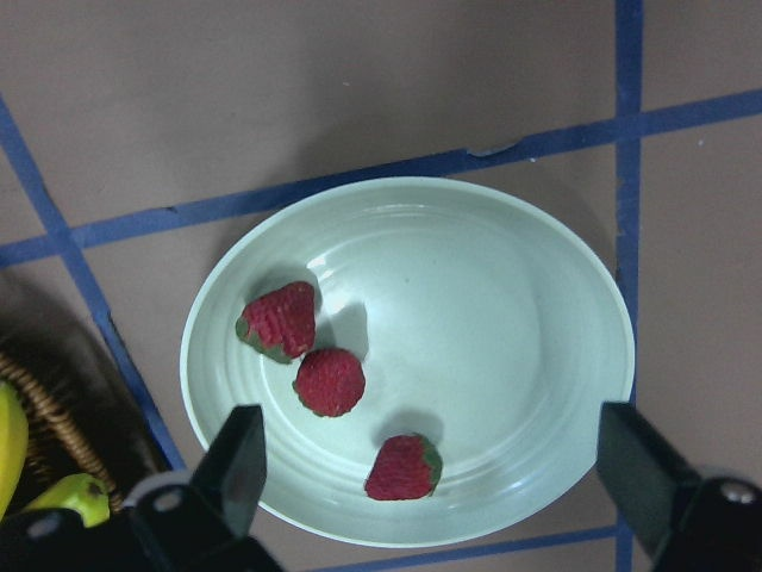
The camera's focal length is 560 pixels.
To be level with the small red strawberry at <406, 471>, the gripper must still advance 0.093 m.
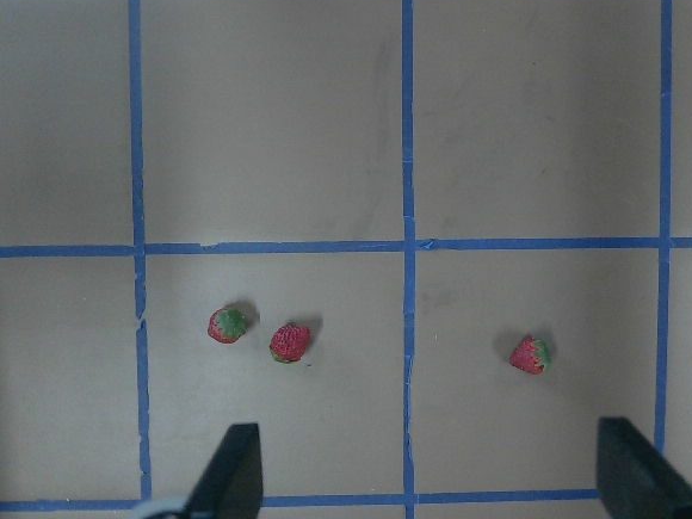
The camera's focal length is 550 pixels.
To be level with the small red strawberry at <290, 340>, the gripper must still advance 0.315 m.
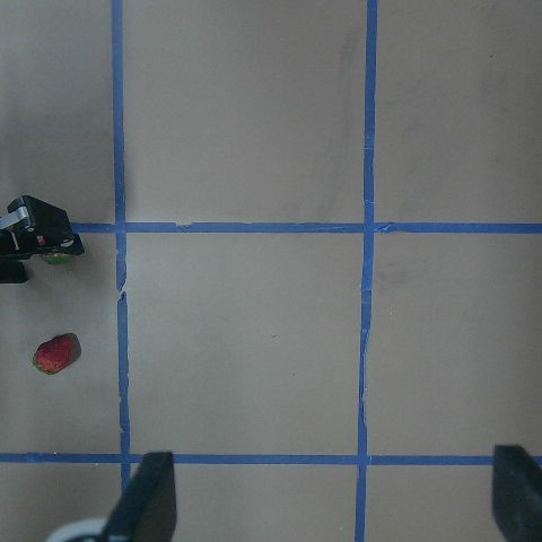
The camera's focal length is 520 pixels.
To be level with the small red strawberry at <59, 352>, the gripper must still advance 0.339 m.
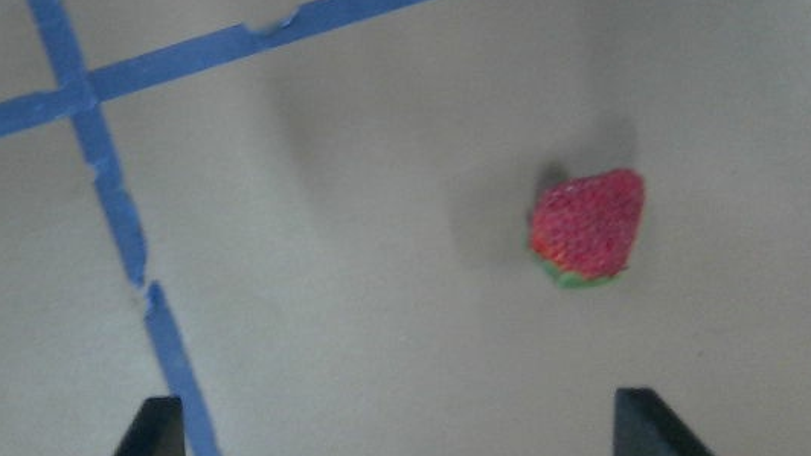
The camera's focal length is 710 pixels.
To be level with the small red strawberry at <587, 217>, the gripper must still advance 0.050 m.
